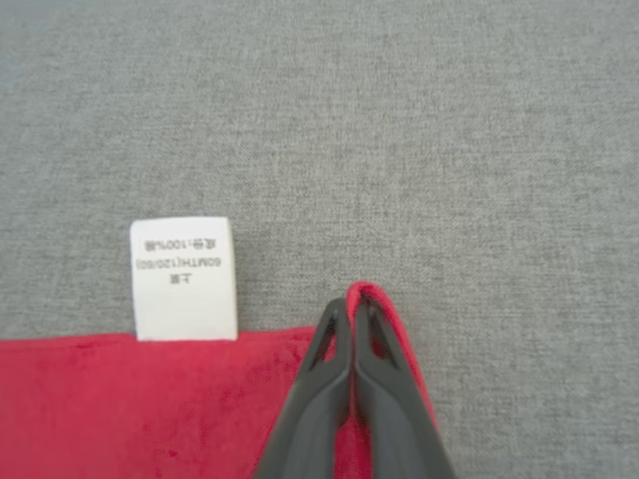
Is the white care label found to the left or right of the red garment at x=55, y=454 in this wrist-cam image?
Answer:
right
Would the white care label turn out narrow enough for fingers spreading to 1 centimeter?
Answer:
no
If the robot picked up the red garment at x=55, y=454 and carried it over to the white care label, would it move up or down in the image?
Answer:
up
